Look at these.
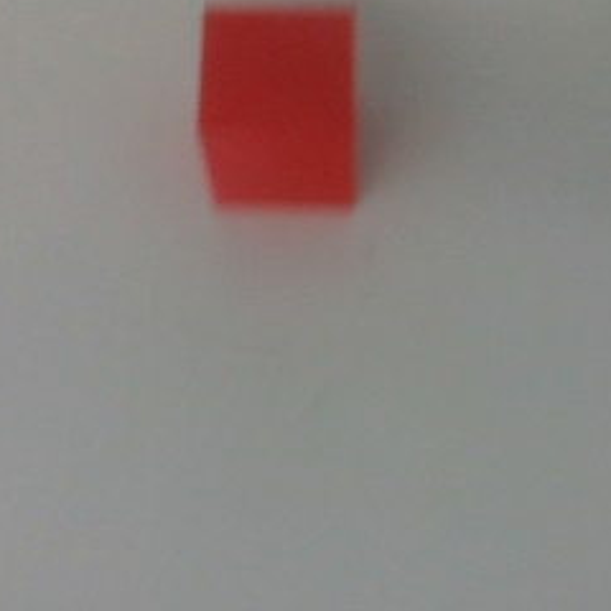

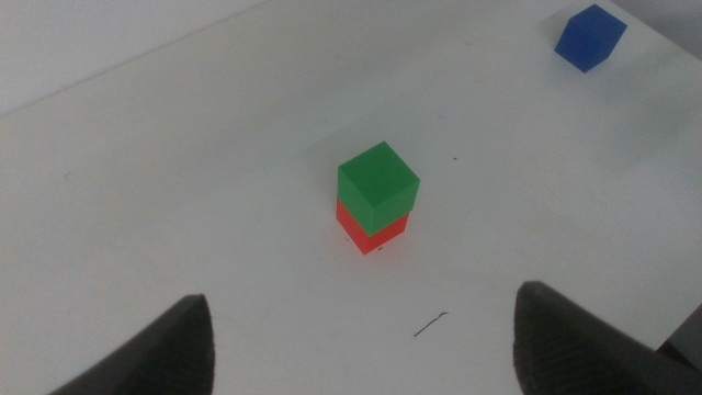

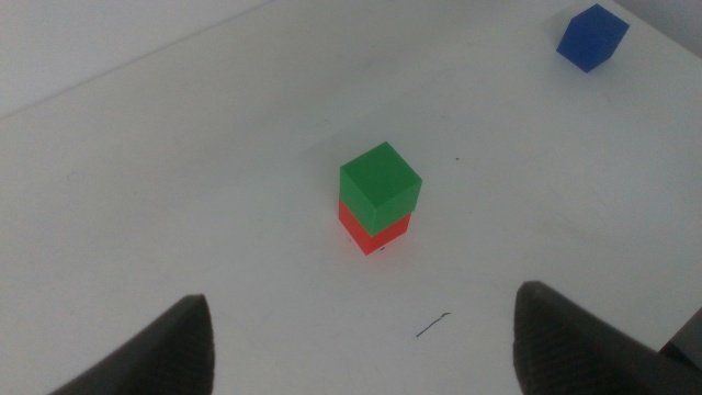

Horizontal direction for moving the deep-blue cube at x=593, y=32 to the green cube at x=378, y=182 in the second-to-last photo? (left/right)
left
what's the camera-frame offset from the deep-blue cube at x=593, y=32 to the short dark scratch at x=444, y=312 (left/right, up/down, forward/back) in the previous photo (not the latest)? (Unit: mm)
197 to the left, then 298 down, then 131 back
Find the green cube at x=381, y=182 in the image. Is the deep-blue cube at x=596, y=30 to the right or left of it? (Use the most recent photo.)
right
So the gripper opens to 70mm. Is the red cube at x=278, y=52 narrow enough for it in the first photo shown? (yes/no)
Yes.
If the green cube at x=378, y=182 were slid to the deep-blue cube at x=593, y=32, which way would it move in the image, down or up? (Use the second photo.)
up
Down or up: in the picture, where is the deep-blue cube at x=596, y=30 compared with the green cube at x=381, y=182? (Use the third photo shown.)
up
